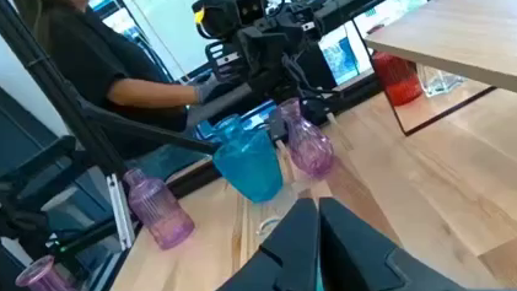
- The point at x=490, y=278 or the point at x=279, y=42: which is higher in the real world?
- The point at x=279, y=42.
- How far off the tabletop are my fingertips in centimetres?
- About 18.9 cm.
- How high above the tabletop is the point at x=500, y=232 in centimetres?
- About 0.0 cm.
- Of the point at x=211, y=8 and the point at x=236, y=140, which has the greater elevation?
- The point at x=211, y=8.
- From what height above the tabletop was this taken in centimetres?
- About 24.3 cm.
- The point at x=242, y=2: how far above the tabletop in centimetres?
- About 25.9 cm.
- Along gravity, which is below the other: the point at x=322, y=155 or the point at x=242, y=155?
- The point at x=322, y=155.
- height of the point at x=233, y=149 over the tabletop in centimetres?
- About 9.4 cm.
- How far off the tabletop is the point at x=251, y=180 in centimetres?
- About 4.2 cm.
